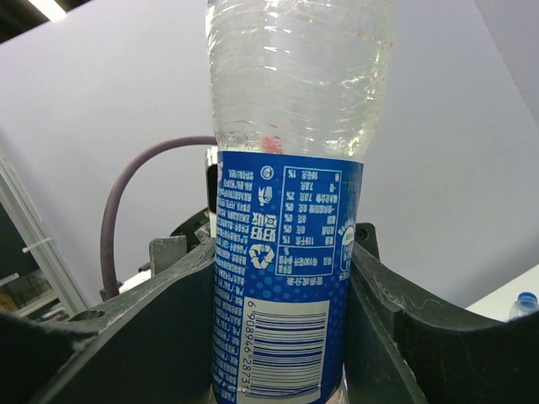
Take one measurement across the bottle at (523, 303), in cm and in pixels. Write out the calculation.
Physical size ≈ 4.5 cm
Edge pixels: (510, 308), (536, 299)
Apparent size = √((536 − 510)² + (308 − 299)²) = 28 px
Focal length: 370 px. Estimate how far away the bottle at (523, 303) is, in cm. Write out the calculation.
Distance from the camera = focal length × physical size / apparent size = 370 × 4.5 / 28 = 59.5 cm
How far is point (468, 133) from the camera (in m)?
0.798
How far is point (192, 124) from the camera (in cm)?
72.4
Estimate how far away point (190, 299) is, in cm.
8.4
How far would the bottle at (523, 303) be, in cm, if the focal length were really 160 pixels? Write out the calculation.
Distance from the camera = focal length × physical size / apparent size = 160 × 4.5 / 28 = 25.7 cm
